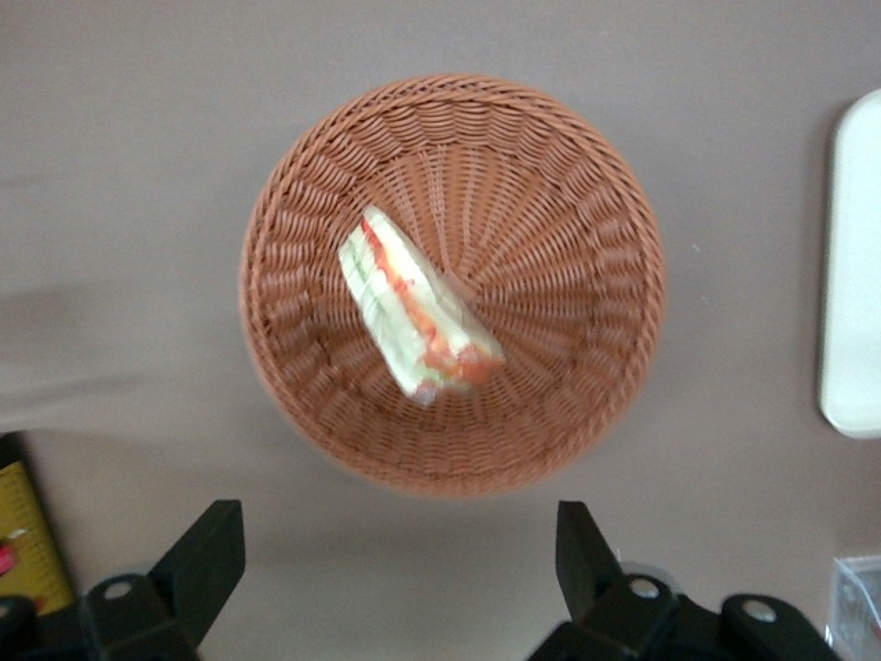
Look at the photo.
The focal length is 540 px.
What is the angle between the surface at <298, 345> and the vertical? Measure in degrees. ~29°.
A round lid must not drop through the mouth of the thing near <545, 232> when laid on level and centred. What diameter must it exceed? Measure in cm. ~27.4 cm.
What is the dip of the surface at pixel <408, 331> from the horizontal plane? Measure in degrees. ~51°.
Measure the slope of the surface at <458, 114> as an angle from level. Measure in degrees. ~59°.
